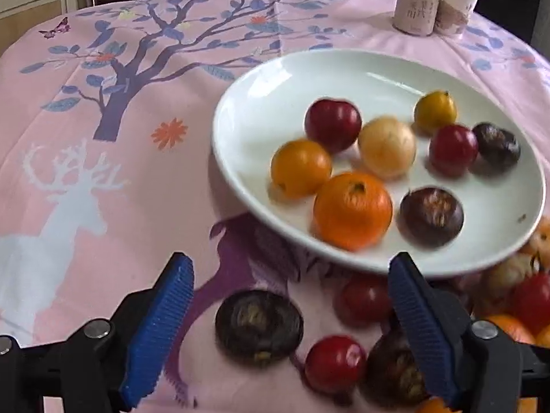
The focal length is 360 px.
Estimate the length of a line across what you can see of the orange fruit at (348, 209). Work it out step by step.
True size: about 4.4 cm
Edges: (314, 201), (391, 220)
Size in the image = sqrt((391 - 314)^2 + (220 - 201)^2) = 79 px
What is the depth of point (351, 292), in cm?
17.2
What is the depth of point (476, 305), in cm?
17.7
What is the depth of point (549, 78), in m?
0.406
